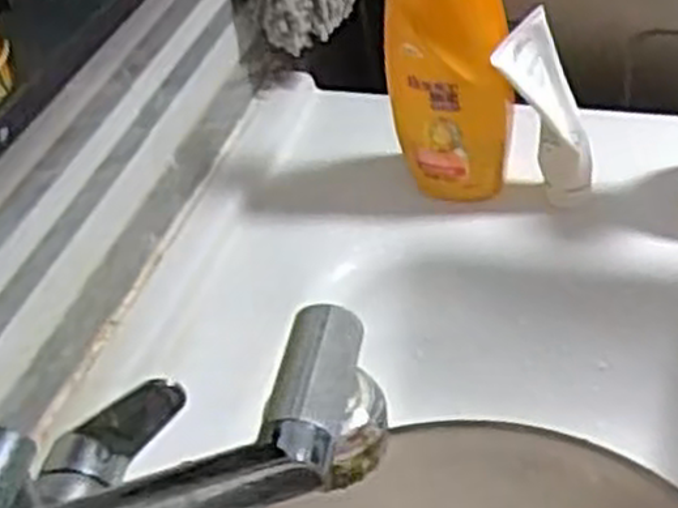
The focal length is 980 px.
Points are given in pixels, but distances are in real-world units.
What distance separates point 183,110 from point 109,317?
0.547 feet

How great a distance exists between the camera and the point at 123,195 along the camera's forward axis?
71.7 centimetres

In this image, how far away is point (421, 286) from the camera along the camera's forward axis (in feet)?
2.546

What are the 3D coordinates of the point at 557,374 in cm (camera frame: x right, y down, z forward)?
(17.1, 9.5, 76.3)

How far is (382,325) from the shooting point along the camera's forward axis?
78.4 cm

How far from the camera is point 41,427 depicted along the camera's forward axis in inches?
25.67

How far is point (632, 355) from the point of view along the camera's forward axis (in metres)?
0.741

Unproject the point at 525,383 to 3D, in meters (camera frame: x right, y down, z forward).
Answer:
(0.148, 0.103, 0.771)

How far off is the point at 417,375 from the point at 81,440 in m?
0.293

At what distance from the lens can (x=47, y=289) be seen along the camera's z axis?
642 millimetres

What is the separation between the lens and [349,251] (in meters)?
0.778

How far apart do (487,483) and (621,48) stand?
48.3 cm

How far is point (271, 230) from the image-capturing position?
797 mm

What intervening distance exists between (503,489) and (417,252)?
0.237m

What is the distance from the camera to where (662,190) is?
0.773m

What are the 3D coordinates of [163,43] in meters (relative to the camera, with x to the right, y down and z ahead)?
(-0.120, -0.150, 0.725)

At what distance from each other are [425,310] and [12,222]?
30.9 centimetres

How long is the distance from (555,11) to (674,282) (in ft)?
0.980
